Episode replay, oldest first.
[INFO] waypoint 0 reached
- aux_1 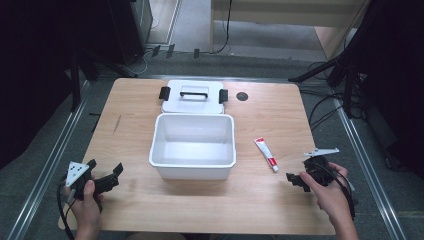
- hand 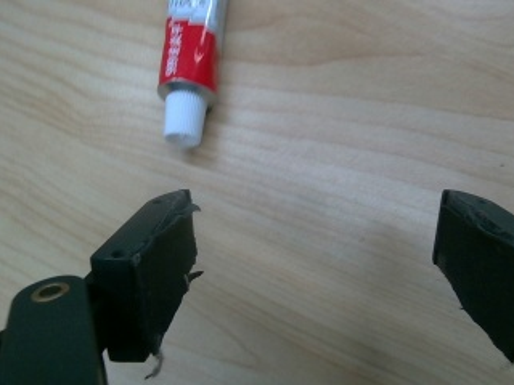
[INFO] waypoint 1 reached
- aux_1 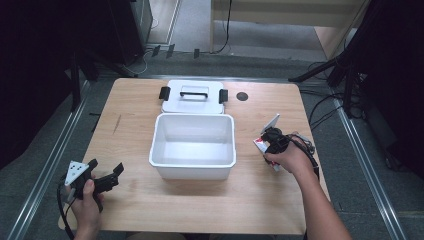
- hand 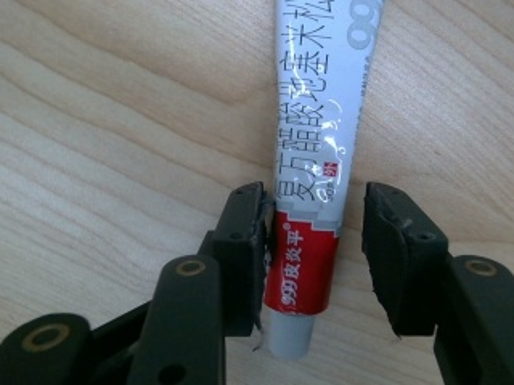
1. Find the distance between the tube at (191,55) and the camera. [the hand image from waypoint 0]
128 mm or so.
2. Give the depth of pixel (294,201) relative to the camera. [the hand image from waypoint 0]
It's 131 mm away.
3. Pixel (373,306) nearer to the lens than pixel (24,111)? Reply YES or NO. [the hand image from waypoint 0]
YES
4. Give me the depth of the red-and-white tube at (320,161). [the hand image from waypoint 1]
Somewhere near 80 mm.
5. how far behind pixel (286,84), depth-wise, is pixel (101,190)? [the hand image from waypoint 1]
34 mm behind.
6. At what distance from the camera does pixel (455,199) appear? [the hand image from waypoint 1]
Estimated at 110 mm.
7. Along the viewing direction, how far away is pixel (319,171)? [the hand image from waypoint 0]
132 mm or so.
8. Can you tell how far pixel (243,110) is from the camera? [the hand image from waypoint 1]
105 mm.
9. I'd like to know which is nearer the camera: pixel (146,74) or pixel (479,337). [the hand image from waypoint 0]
It's pixel (479,337).
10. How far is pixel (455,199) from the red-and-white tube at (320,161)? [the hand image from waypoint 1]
60 mm or so.
